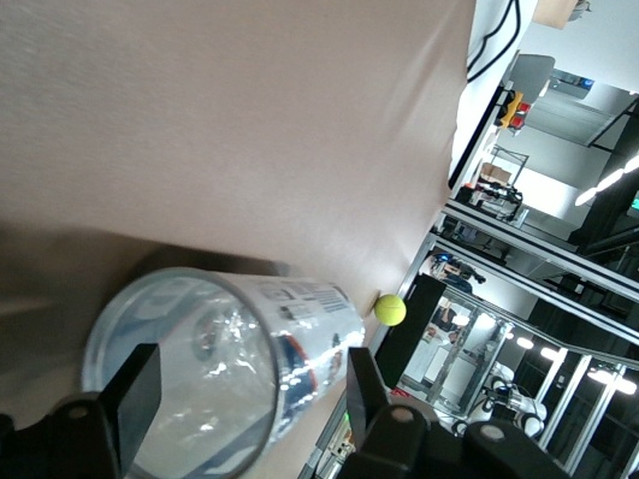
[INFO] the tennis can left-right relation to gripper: left
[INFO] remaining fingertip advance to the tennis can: 2.9 centimetres
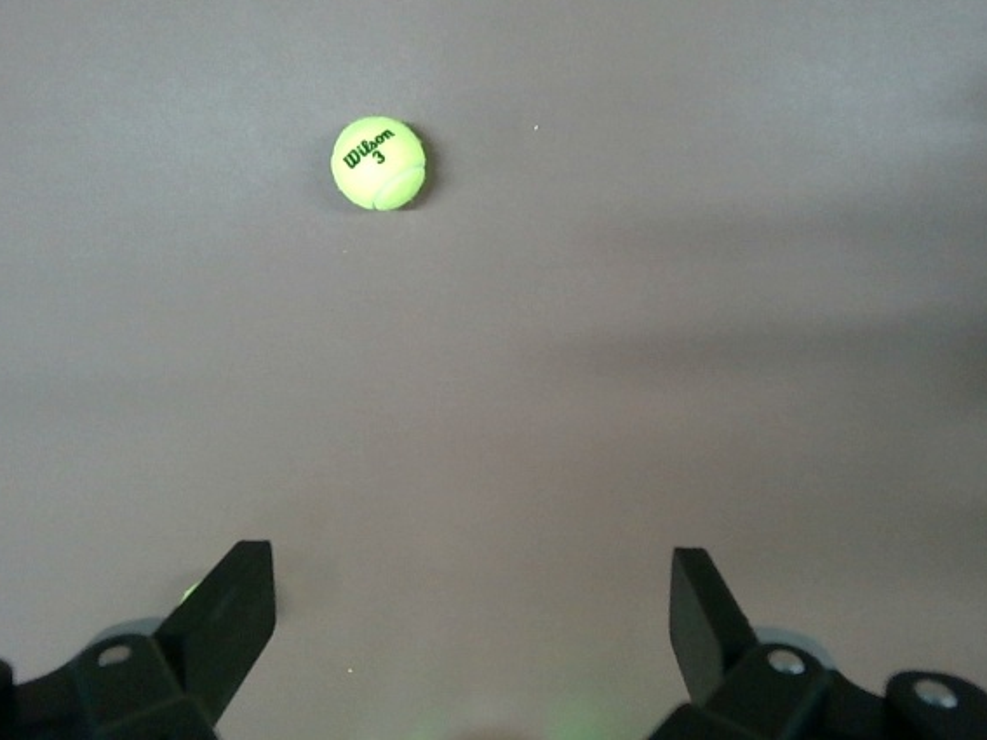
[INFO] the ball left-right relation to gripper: left
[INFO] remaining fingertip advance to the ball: 33.2 centimetres
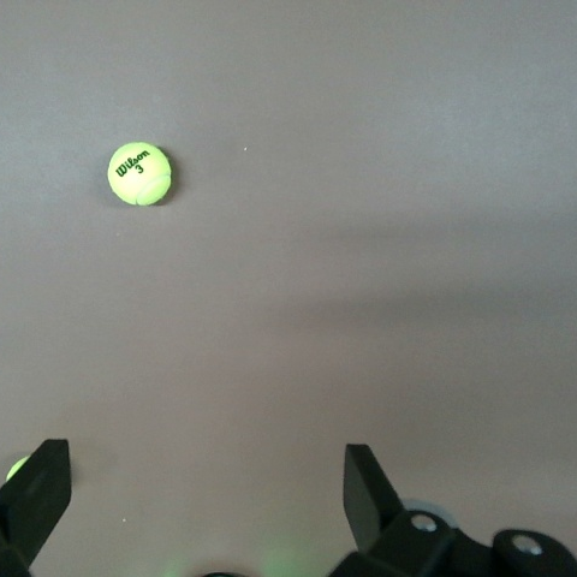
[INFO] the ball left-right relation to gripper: left
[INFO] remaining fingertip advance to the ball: 34.6 centimetres
